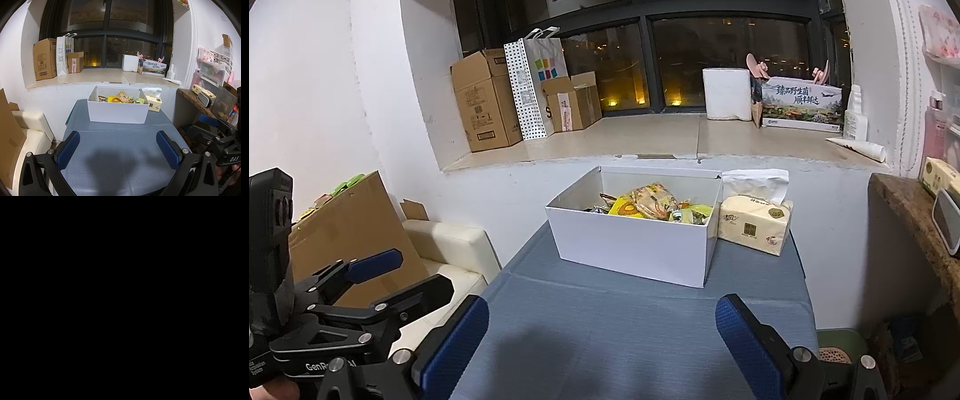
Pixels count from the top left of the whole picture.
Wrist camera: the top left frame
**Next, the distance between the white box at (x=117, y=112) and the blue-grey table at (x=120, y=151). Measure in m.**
~0.175 meters

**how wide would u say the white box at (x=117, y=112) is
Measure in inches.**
Around 11.1 inches, I'd say.

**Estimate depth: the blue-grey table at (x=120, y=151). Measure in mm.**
326 millimeters or so.

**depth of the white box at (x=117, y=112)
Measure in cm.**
Close to 42.5 centimeters.

